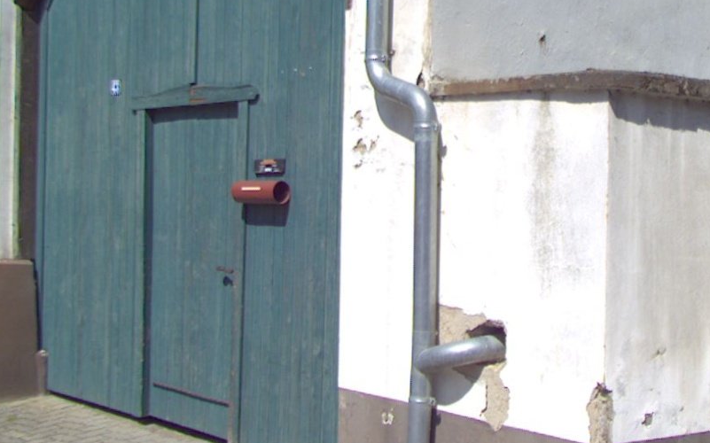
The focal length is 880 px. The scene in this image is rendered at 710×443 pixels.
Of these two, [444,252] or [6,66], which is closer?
[444,252]

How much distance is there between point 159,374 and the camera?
6020mm

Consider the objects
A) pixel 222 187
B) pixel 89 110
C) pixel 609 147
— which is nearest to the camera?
pixel 609 147

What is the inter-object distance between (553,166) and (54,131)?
4689mm

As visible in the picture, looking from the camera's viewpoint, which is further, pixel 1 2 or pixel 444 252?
pixel 1 2

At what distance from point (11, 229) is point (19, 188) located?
30cm

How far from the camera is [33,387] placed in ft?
22.7

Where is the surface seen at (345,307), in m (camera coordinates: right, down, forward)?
(-0.03, 0.40, 4.27)

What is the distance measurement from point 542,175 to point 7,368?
192 inches

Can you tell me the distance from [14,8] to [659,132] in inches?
210

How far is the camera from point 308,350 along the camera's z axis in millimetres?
4889

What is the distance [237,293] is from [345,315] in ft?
4.12

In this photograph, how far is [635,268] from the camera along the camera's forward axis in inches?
129

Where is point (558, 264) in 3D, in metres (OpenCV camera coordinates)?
(0.80, 0.16, 3.36)

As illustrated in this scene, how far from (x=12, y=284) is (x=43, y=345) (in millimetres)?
507

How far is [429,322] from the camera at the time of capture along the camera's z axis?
3.71 meters

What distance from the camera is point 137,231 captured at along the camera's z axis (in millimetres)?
6141

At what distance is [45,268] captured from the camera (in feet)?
23.1

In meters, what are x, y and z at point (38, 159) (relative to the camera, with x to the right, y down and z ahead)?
(-2.38, -0.46, 7.07)

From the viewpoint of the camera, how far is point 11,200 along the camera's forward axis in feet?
23.0

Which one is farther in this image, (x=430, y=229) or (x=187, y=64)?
(x=187, y=64)

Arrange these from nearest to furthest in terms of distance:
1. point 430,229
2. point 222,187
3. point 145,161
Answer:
point 430,229
point 222,187
point 145,161

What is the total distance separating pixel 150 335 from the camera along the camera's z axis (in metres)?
6.11
